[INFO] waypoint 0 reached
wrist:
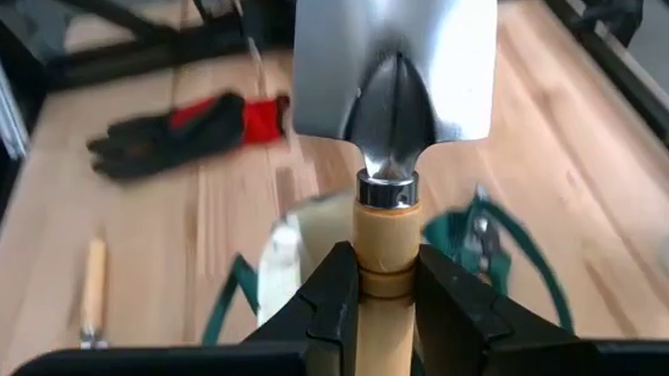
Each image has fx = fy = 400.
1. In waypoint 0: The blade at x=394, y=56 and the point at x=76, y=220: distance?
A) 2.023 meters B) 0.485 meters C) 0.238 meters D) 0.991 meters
B
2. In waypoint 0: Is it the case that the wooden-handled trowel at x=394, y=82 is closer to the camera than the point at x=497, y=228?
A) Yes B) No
A
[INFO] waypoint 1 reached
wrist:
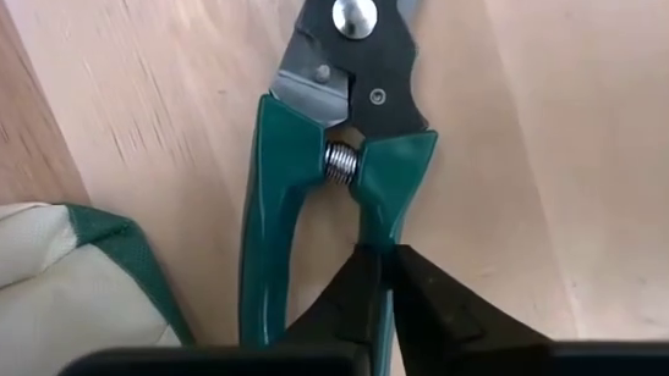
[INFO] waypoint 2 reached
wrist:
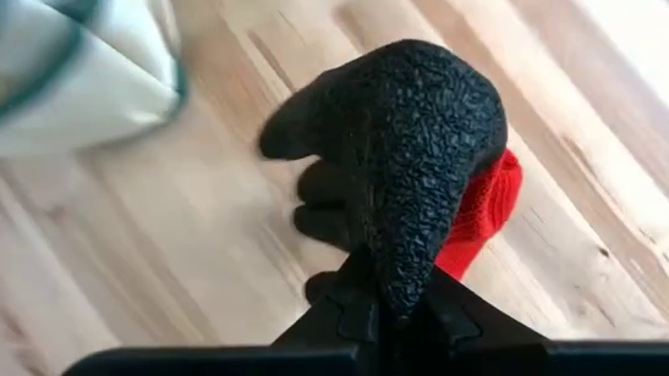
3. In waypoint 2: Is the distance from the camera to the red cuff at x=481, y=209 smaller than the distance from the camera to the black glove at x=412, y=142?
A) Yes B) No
B
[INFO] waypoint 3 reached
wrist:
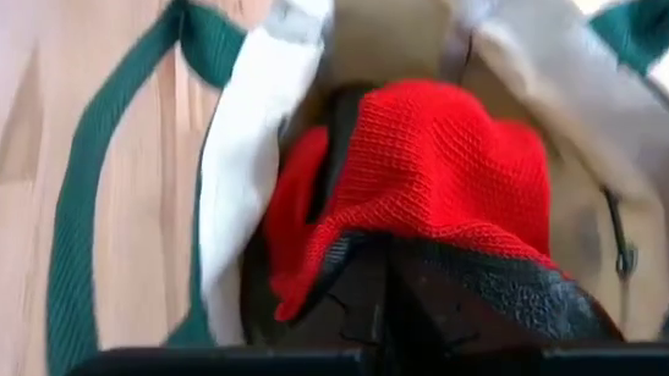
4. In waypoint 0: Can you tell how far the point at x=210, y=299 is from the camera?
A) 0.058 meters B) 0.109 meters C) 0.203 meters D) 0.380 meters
D
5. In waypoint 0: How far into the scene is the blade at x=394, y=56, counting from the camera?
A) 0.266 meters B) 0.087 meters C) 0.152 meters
B
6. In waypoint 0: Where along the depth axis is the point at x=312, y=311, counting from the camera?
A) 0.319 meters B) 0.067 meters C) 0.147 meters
B
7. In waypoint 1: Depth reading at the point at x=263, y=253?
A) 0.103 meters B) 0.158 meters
A
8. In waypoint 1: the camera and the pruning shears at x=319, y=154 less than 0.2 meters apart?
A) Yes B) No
A
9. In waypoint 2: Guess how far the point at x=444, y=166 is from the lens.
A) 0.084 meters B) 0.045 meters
A
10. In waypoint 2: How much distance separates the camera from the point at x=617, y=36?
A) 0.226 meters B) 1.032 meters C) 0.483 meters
A
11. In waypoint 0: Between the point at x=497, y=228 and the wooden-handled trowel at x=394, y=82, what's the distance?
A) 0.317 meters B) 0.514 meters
A
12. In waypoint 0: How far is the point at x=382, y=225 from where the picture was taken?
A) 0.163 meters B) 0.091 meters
B
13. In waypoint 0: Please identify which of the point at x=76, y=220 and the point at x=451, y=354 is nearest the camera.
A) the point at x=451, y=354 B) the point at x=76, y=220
A
